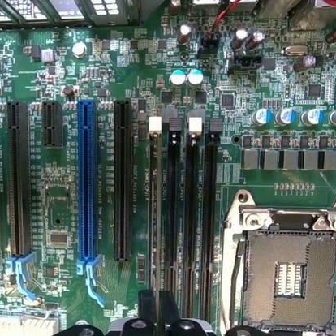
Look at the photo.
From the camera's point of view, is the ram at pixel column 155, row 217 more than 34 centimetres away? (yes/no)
No.

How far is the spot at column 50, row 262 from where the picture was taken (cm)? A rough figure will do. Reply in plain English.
The spot at column 50, row 262 lies at roughly 19 centimetres from the camera.

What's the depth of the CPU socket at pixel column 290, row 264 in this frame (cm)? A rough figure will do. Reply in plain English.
The CPU socket at pixel column 290, row 264 lies at roughly 19 centimetres from the camera.

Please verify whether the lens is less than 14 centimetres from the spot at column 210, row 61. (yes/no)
No.

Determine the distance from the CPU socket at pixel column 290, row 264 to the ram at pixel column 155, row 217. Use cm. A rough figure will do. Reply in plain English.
The vector from the CPU socket at pixel column 290, row 264 to the ram at pixel column 155, row 217 has a length of 8 centimetres.

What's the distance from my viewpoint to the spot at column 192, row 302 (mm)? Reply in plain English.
Looking through the camera, the spot at column 192, row 302 is about 189 millimetres away.

